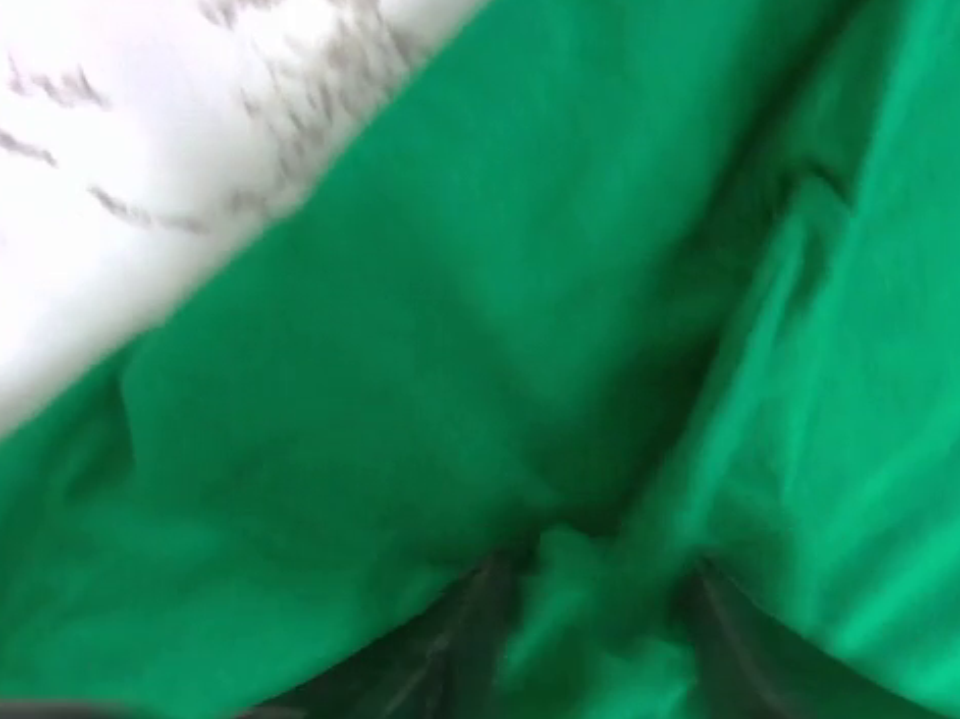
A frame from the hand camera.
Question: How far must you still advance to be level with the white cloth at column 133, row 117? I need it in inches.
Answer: Something like 1.3 inches.

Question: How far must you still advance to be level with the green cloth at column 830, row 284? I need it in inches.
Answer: Something like 1.1 inches.

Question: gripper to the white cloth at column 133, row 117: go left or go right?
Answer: Left, that's it.

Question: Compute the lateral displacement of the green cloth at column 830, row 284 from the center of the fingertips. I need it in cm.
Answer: Roughly 4.1 centimetres right for the green cloth at column 830, row 284.

